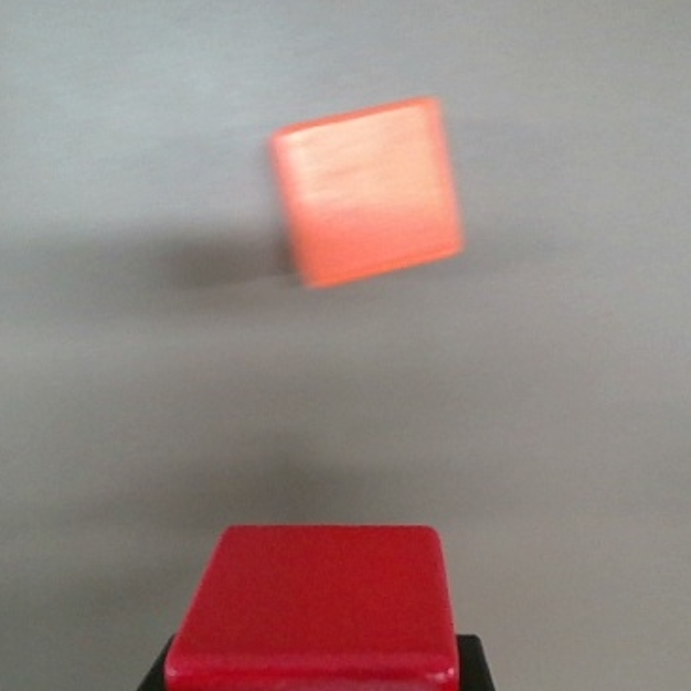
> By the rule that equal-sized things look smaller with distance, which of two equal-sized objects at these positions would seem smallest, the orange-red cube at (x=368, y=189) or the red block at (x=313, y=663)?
The orange-red cube.
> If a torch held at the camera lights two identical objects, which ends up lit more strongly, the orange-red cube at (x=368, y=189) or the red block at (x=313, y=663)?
The red block.
